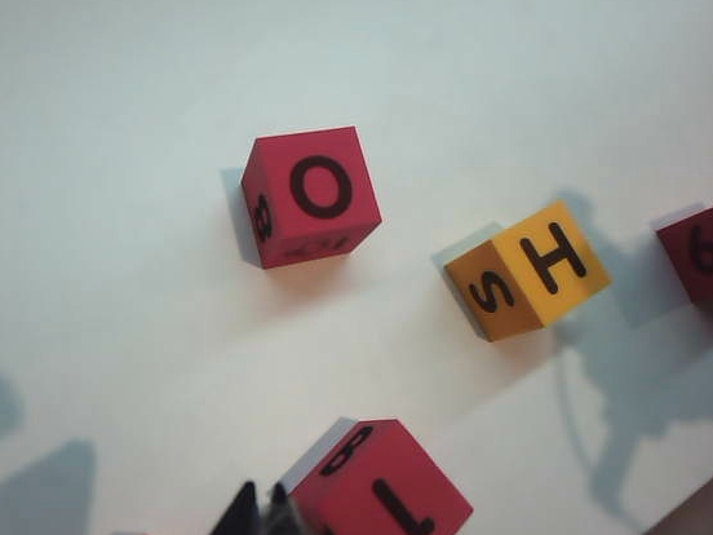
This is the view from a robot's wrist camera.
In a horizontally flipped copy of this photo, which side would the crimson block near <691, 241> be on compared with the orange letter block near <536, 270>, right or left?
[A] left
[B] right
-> [A]
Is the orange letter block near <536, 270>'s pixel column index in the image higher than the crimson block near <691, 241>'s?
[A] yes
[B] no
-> [B]
